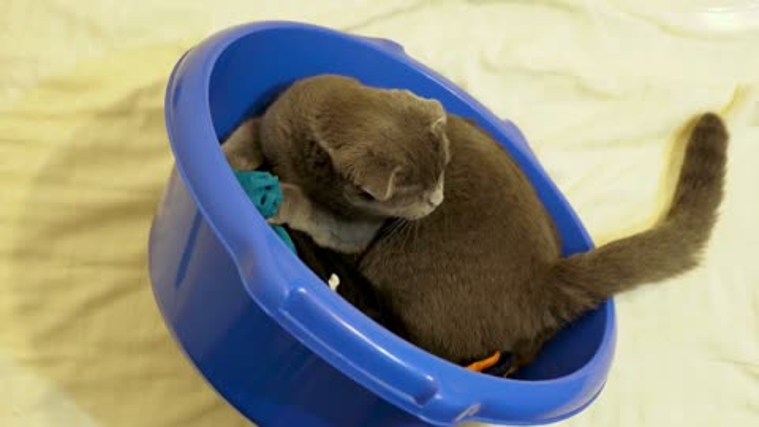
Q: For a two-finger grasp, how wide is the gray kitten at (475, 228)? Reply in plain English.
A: The gray kitten at (475, 228) is roughly 0.167 m across.
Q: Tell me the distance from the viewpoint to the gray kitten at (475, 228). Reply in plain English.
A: Along the camera's viewing axis, the gray kitten at (475, 228) is 1.017 m out.
